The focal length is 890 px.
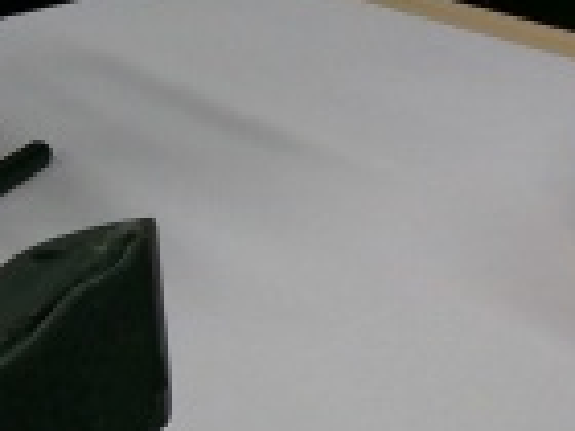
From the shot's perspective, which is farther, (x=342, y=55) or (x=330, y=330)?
(x=342, y=55)

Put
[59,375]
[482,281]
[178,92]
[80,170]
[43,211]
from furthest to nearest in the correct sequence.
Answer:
[178,92], [80,170], [43,211], [482,281], [59,375]

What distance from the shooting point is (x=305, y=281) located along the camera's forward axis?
338 mm

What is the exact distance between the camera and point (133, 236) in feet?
0.294

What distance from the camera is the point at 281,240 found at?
1.206 feet

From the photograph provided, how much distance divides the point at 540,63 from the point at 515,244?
208 millimetres

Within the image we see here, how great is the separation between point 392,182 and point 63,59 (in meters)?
0.259

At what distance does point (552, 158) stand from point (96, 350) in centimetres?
35.5

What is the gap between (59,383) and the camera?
0.248 feet

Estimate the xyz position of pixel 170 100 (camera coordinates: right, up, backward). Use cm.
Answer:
(-5.9, 6.2, -50.4)

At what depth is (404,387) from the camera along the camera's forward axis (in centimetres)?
27.9

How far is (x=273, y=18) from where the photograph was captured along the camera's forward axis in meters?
0.616

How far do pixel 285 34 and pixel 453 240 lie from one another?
27.4 centimetres

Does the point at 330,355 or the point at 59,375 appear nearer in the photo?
the point at 59,375

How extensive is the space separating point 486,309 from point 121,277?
241mm

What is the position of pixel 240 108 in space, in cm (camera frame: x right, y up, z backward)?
(-2.2, 5.7, -48.9)

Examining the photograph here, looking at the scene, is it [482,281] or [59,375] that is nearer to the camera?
[59,375]

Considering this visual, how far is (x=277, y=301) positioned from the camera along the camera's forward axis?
0.330 meters

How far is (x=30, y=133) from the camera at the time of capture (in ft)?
1.585

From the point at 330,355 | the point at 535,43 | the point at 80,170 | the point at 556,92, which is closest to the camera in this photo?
the point at 330,355

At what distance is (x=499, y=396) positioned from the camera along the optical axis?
270 millimetres

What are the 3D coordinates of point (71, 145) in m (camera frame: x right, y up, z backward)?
(-0.100, 0.034, -0.466)

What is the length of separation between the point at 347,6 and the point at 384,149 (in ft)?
0.769
